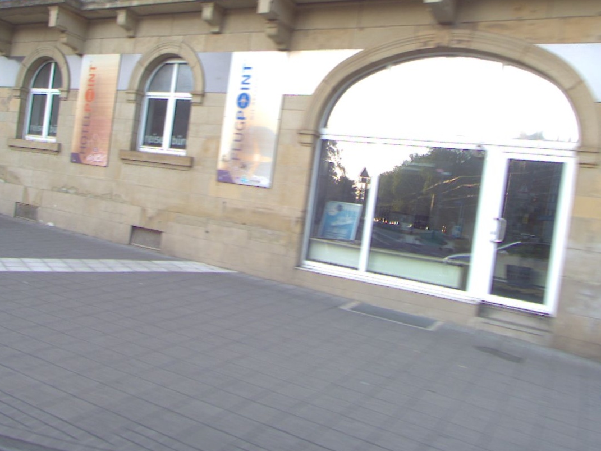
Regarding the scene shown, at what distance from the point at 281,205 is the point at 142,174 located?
10.2 ft

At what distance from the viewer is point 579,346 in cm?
727

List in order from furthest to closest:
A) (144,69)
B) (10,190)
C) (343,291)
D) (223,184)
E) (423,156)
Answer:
(423,156) → (10,190) → (144,69) → (223,184) → (343,291)

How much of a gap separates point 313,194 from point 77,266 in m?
3.86

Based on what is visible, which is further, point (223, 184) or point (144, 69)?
point (144, 69)

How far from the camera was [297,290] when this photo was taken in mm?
8636

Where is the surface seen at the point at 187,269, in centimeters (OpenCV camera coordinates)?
(-186, 70, 897)

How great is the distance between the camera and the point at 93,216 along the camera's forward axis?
10983 mm

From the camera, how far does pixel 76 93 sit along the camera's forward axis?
37.3 feet

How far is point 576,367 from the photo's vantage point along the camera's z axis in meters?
6.73

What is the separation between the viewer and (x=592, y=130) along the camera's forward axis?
7.23m

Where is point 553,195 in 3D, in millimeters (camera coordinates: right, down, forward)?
(3292, -391, 7686)

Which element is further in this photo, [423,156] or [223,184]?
[423,156]

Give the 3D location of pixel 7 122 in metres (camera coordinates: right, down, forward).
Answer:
(-6.90, -2.32, 12.35)

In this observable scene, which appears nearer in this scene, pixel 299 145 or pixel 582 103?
pixel 582 103

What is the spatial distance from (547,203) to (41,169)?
32.5ft

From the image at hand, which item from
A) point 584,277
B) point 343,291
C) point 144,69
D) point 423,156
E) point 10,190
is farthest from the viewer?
point 423,156

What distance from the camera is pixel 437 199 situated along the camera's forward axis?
44.8 feet

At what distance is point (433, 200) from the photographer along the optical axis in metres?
13.7

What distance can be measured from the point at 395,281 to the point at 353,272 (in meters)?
0.67

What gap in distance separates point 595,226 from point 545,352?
1.62m

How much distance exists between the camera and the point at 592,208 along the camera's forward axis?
7244 millimetres

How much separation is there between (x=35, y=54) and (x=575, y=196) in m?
11.0
